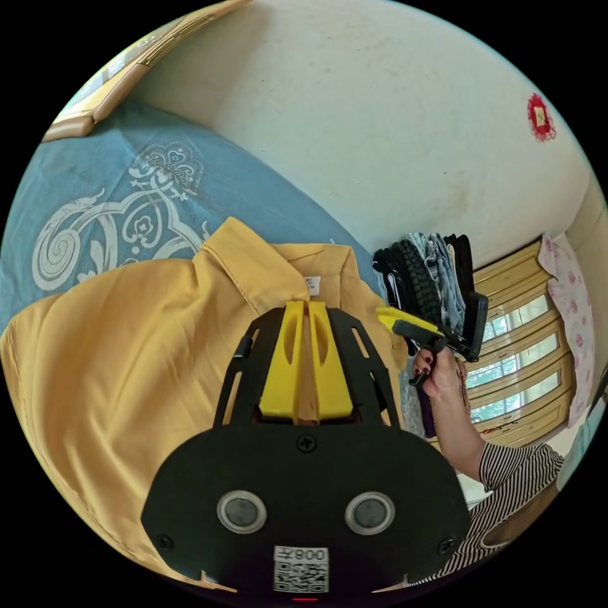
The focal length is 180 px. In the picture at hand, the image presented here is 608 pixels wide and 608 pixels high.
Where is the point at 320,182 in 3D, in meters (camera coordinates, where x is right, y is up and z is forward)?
(0.041, 0.364, 0.438)

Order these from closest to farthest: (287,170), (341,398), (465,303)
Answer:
(341,398)
(287,170)
(465,303)

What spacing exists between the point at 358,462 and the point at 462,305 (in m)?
0.724

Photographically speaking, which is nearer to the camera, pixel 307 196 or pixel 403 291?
pixel 307 196

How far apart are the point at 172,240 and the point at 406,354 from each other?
748mm

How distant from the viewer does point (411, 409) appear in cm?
60.9

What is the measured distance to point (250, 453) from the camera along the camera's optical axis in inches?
1.70

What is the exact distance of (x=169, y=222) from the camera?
0.503ft

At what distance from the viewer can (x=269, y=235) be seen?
0.277m

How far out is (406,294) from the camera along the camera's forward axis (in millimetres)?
643

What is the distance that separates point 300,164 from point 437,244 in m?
0.605

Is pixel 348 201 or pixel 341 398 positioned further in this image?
pixel 348 201

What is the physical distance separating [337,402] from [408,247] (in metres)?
0.779

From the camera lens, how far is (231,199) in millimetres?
235

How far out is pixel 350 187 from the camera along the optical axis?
46.5 cm

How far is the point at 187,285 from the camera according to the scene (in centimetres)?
14.6

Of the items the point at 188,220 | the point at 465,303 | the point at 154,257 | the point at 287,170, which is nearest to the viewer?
the point at 154,257

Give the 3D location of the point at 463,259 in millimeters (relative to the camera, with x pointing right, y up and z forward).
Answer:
(610, 189, 512)

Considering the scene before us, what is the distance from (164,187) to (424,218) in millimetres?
856

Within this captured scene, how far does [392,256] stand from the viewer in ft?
2.310

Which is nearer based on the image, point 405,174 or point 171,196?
point 171,196

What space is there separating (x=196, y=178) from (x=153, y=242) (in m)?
0.136

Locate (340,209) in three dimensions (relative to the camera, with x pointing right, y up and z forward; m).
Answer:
(0.117, 0.334, 0.542)
